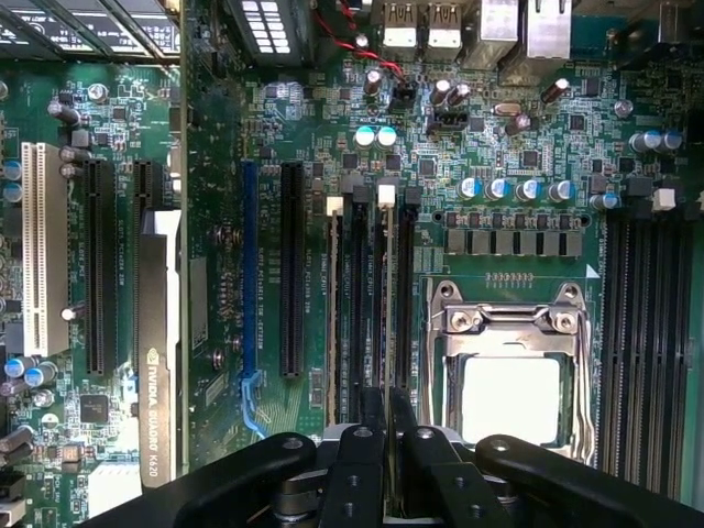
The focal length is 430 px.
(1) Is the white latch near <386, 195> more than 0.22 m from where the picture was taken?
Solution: No.
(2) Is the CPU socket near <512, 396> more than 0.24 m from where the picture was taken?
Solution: No.
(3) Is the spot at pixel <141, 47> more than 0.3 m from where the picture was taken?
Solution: No.
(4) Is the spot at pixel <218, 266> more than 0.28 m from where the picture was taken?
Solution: No.
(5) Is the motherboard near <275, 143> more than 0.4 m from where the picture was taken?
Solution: No.
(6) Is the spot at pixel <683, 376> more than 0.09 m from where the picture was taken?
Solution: Yes.
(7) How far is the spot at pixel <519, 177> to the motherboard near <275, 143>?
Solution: 0.108 m.
